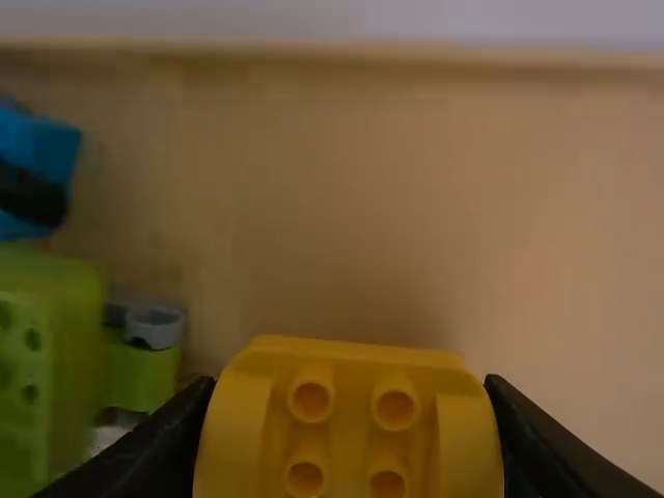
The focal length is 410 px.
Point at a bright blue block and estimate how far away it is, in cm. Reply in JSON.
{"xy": [47, 150], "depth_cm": 10.6}
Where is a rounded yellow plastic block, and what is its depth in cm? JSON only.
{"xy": [353, 415], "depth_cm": 7.5}
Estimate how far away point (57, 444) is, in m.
0.09
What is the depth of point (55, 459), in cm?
9.5
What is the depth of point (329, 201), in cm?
11.1
